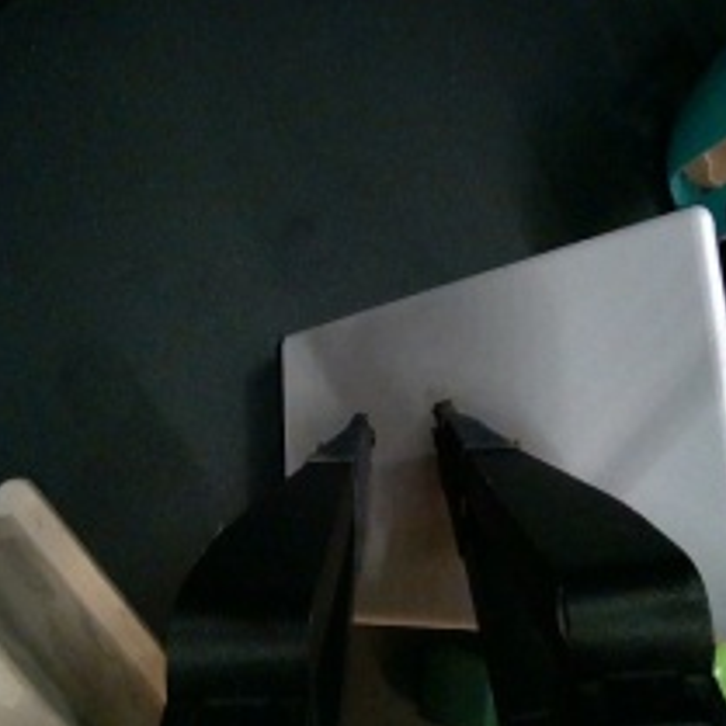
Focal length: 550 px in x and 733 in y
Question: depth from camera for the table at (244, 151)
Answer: 192 mm.

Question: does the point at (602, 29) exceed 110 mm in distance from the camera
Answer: Yep.

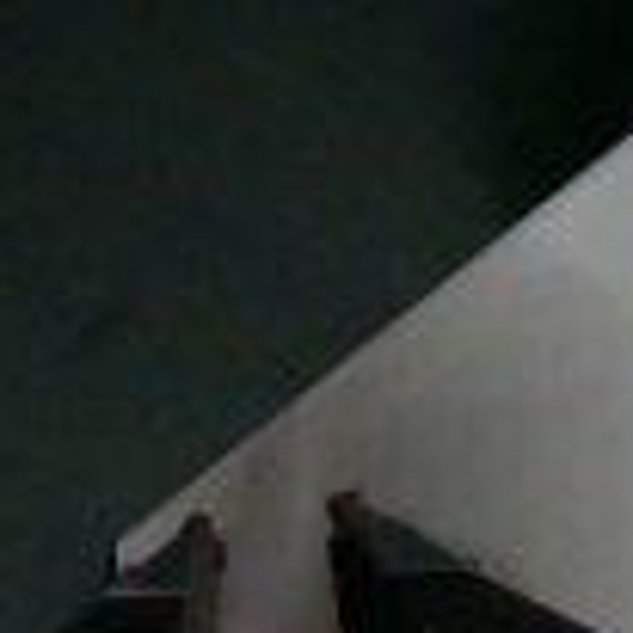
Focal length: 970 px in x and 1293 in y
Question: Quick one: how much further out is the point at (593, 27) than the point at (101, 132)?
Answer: 52 mm.

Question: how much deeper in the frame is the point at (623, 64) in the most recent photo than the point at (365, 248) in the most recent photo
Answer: 41 mm.

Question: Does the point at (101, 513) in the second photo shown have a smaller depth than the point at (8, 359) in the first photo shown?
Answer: Nope.

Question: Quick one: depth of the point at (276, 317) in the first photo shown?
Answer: 190 mm.

